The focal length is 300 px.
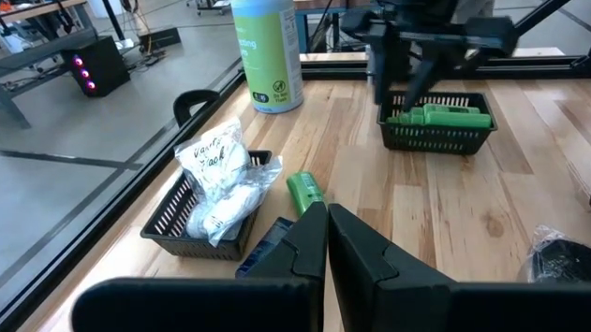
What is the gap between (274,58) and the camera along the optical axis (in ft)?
1.803

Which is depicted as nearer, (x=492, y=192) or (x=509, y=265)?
(x=509, y=265)

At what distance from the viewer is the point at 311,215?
0.092m

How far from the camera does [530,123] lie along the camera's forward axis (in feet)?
1.602

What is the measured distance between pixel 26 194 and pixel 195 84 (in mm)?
1799

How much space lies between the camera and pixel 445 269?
307 millimetres

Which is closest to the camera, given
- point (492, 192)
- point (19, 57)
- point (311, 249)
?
point (311, 249)

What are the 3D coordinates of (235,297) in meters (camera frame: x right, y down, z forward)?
(-0.007, 0.015, 0.034)

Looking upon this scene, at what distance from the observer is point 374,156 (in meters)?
0.470

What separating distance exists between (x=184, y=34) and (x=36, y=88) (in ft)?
7.588

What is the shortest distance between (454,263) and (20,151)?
338.2 centimetres

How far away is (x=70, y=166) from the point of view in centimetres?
227.7

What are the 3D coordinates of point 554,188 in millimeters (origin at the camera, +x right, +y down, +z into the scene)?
(325, 28, 374)

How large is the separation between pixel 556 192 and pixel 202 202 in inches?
17.32

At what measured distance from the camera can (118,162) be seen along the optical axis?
2238 millimetres

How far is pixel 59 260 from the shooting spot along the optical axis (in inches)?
14.08

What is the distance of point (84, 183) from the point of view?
6.802ft

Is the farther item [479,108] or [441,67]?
[479,108]

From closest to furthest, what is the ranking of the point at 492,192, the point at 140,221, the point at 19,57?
the point at 492,192, the point at 140,221, the point at 19,57

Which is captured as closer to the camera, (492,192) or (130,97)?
(492,192)

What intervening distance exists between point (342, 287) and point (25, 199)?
265.7 cm

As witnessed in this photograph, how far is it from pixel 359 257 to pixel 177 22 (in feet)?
19.516

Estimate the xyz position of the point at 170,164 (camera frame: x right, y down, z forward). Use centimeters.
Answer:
(-21.4, -0.3, 52.1)
